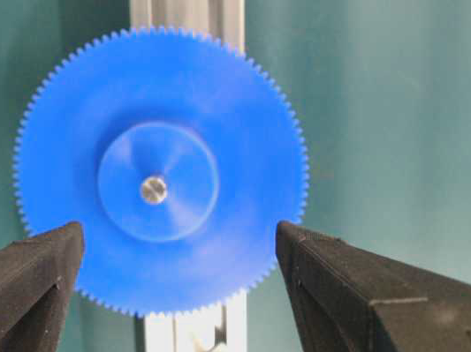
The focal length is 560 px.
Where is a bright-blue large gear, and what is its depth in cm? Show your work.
Position in the image: (168, 105)
Edges: (15, 185), (305, 155)
Apparent span = √((305 - 15)² + (185 - 155)²) = 292 px
Physical span ≈ 15.0 cm
Depth = focal length × physical span / apparent span = 560 × 15.0 / 292 = 28.8 cm
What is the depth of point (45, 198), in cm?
29.2
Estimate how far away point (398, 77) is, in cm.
32.5
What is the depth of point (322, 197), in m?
0.340
